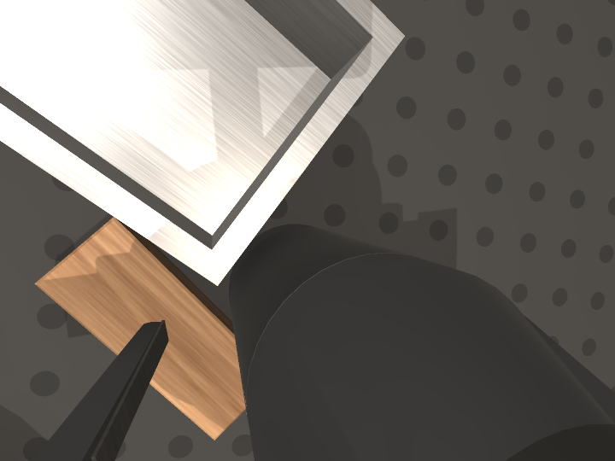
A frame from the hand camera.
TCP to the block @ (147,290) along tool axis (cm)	1.0
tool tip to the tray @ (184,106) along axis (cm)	4.2
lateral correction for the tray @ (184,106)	left
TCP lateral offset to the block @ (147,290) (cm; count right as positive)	-5.6
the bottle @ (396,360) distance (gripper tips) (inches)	2.7
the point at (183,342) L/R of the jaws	left
